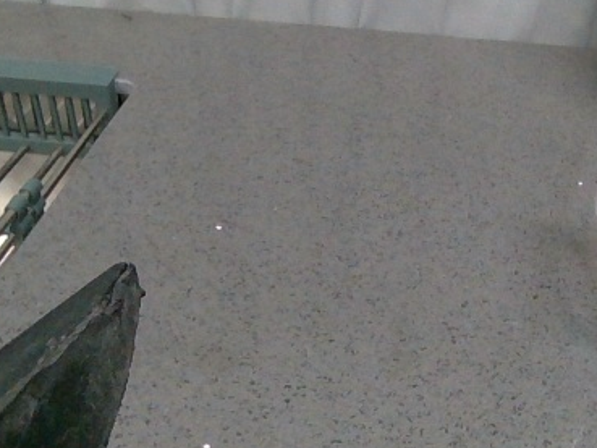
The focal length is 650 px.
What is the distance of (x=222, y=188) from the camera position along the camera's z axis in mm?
482

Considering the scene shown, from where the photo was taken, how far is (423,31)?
2.378 feet

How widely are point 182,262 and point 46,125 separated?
1.093ft

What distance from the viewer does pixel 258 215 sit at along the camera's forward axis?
45.6 cm

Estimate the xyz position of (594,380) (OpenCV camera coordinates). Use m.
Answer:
(0.161, 0.085, 0.348)

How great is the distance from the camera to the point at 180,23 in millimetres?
738

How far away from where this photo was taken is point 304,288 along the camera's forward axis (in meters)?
0.400

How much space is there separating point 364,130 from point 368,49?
0.588 ft

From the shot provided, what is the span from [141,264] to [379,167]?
0.655 feet

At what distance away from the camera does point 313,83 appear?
62.7 centimetres

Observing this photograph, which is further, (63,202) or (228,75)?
(228,75)

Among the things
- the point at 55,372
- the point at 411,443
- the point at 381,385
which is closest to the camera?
the point at 55,372

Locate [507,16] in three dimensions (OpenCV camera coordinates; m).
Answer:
(0.238, -0.236, 0.705)

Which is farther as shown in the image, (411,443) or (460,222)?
(460,222)

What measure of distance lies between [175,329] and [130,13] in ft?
1.663

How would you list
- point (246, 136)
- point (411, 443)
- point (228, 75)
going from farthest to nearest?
point (228, 75) > point (246, 136) > point (411, 443)

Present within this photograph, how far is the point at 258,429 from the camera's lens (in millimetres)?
323

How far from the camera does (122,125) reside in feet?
1.824

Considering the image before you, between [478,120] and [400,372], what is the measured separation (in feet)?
1.001

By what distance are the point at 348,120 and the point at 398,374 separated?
0.279 m

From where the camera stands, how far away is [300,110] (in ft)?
1.903

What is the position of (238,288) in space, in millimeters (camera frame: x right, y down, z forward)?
(-36, 38, 399)

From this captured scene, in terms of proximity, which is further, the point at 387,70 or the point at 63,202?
the point at 387,70
